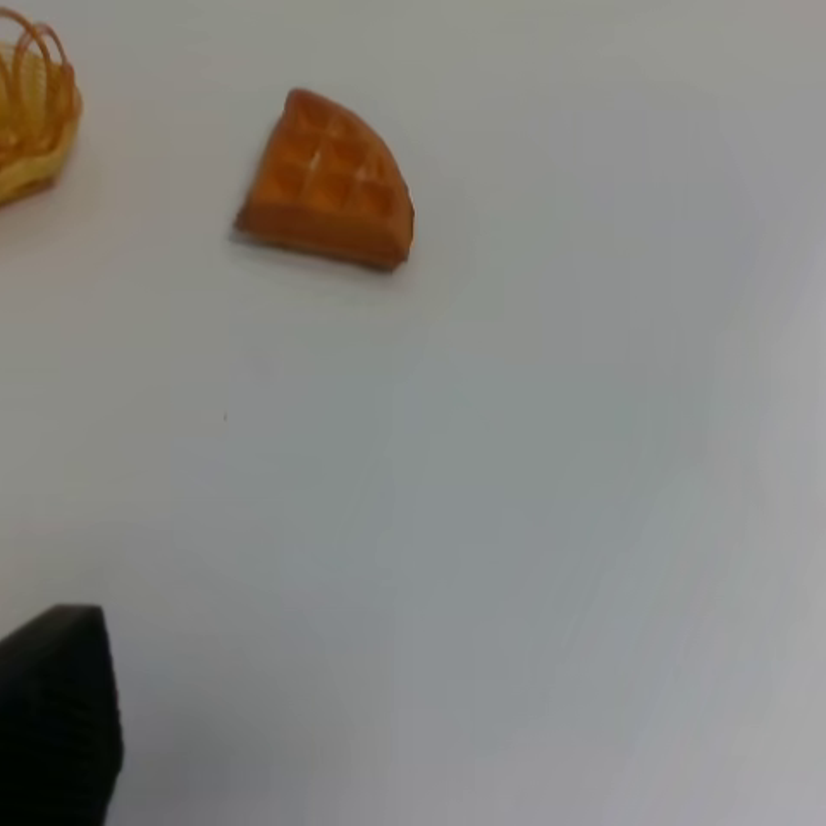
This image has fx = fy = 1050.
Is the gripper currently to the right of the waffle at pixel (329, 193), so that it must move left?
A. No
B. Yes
B. Yes
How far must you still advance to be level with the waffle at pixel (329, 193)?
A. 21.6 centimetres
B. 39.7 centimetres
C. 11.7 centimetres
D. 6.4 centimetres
B. 39.7 centimetres
